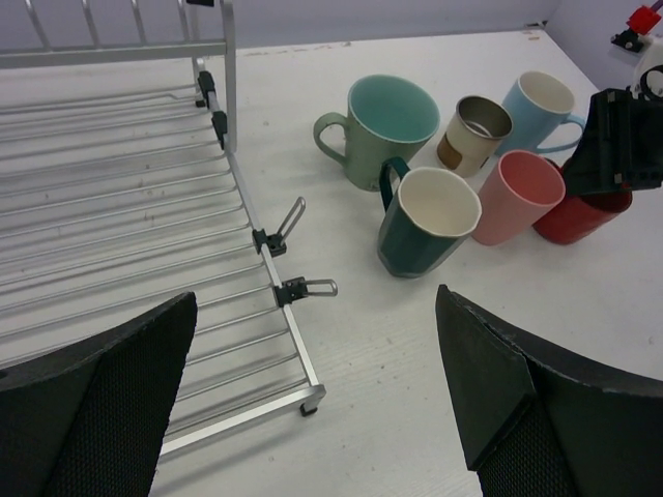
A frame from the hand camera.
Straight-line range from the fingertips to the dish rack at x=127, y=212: 37.2 cm.
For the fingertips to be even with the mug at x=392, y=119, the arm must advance 37.4 cm.
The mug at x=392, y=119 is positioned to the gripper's right.
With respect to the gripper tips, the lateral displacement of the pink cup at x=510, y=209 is 19.5 cm to the right.
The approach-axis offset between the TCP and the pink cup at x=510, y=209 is 24.0 cm.
